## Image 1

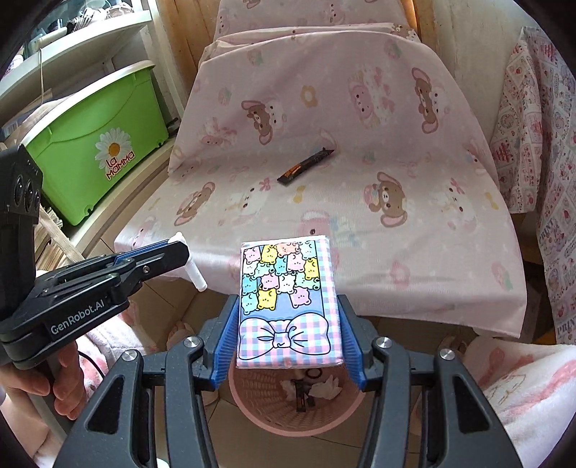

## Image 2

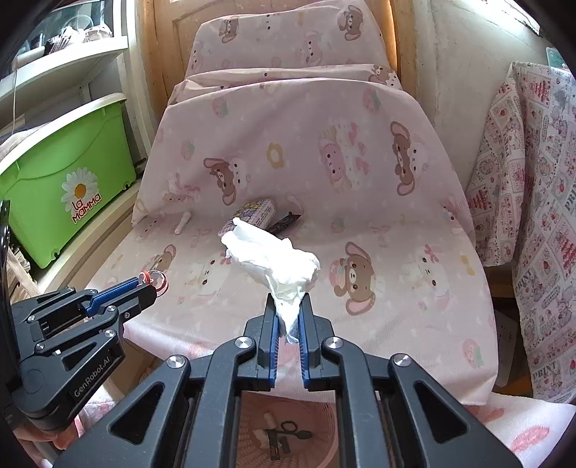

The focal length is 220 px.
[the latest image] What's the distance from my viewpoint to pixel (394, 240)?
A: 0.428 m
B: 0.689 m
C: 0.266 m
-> C
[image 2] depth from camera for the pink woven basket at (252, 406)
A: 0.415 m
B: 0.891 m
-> A
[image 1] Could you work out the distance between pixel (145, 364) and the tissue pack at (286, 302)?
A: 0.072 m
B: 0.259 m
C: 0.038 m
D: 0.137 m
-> A
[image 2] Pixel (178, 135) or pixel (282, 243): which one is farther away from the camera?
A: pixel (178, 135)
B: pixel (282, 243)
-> A
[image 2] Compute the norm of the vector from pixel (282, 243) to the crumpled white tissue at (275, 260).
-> 0.013 m
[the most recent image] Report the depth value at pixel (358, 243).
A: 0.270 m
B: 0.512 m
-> A
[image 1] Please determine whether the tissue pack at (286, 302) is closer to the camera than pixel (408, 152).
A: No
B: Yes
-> B
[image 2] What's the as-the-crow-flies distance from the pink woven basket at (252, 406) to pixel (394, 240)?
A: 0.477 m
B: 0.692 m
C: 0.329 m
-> A
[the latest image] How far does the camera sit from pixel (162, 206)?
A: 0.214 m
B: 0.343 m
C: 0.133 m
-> B
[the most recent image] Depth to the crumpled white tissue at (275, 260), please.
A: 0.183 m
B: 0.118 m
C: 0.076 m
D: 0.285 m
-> B
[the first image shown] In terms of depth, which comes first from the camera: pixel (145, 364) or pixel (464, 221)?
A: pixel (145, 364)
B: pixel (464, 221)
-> A
